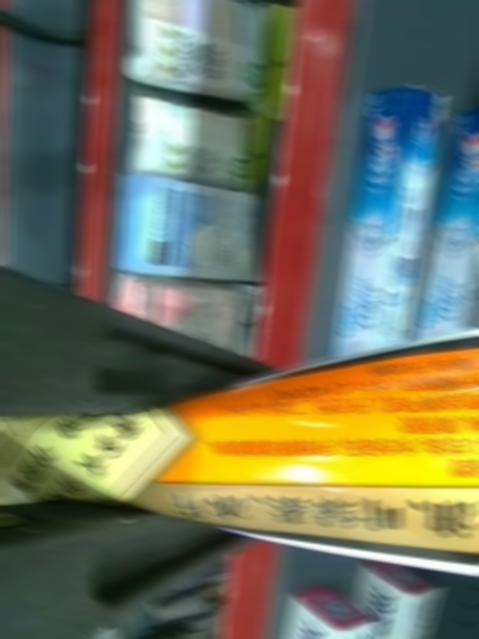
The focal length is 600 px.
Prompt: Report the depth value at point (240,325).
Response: about 870 millimeters

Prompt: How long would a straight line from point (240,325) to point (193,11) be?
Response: about 394 millimeters

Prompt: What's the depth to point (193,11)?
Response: about 779 millimeters

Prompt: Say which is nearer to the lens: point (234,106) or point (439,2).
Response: point (439,2)

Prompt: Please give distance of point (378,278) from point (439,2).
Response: about 210 millimeters

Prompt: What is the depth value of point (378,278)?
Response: about 436 millimeters

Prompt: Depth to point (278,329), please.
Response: about 451 millimeters

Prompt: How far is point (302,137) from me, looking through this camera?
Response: about 443 millimeters

